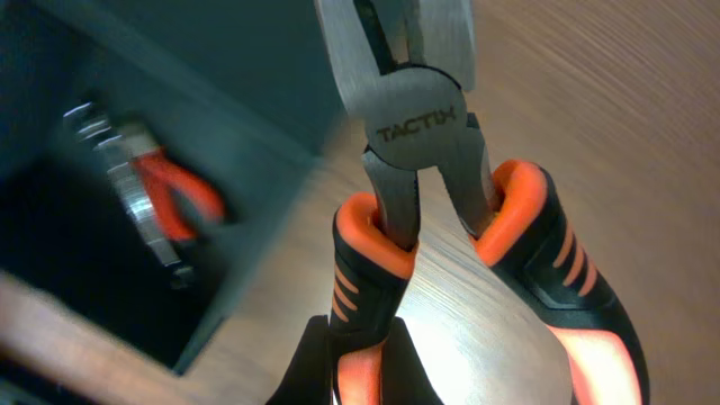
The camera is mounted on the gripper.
**Question:** Can you see whether the orange-and-black pliers at column 416, row 124 or point column 529, row 33 is farther from the camera? Answer in a sentence.
**Answer:** The farther one is point column 529, row 33.

**Question:** is point column 401, row 375 further away than 10 centimeters from cam
Reply YES or NO.
**Answer:** NO

**Question:** distance from camera to the container at column 68, row 259, in centimeters? Tell me briefly.
**Answer:** Maybe 28.9 centimeters.

**Question:** What's the distance from my viewpoint to point column 718, row 294, in centimeters? Answer in a sentence.
**Answer:** The camera is 30.2 centimeters from point column 718, row 294.

**Question:** Depth-wise, which is further back, point column 39, row 300 or point column 195, row 73? Tell me briefly.
**Answer:** Looks like point column 39, row 300.

**Question:** How far away from the viewer does point column 266, row 253 sit, in centimeters? Answer in a sentence.
**Answer:** That's 31.5 centimeters.

**Question:** Check whether the distance from the camera to point column 114, row 264 exceeds 60 centimeters. Reply YES or NO.
**Answer:** NO

